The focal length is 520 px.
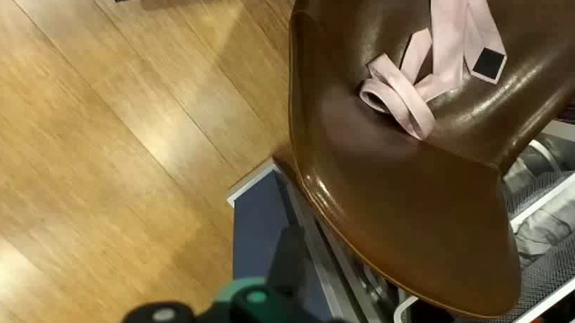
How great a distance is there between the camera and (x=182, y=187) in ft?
4.740

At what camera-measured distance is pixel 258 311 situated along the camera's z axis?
11.2 centimetres

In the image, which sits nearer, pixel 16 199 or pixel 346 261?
pixel 346 261

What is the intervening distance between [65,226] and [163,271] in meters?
0.280

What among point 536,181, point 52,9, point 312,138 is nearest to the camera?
point 312,138

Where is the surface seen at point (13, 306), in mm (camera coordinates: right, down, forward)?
(-739, 397, 1480)

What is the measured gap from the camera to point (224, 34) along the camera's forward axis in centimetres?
136.4

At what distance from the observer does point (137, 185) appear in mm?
1431

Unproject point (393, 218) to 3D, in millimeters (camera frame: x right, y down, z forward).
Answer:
(137, 74, 653)

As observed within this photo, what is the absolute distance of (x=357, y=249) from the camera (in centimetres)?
57.7

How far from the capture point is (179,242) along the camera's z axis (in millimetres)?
1482

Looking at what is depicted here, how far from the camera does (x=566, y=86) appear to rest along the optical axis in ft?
3.093

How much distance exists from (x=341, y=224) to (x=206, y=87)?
35.42 inches

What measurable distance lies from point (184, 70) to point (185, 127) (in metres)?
0.147

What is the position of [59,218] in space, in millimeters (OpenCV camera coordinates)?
(-592, 152, 1431)

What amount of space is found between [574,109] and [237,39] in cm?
88.6

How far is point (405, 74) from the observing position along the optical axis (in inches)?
36.99

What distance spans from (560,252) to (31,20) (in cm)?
125.0

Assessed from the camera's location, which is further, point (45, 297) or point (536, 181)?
point (45, 297)

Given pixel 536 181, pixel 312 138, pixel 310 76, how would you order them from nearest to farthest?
pixel 312 138
pixel 310 76
pixel 536 181

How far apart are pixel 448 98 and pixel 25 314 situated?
1.268m

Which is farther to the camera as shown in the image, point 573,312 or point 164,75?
point 164,75

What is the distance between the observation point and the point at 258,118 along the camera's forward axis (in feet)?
4.672
